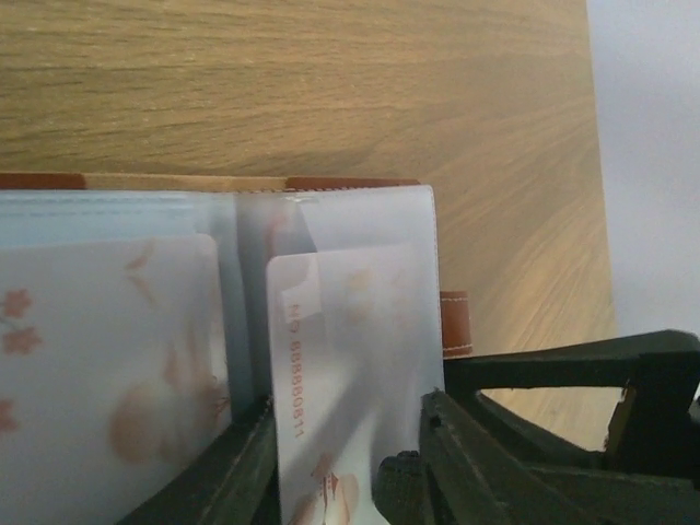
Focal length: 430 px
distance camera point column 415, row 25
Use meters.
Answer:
0.148m
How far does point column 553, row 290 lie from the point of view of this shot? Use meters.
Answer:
0.268m
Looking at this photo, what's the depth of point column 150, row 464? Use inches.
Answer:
2.7in
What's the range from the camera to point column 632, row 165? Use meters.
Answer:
0.390m
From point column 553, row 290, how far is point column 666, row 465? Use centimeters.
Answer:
15.0cm
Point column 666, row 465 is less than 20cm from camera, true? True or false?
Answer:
true
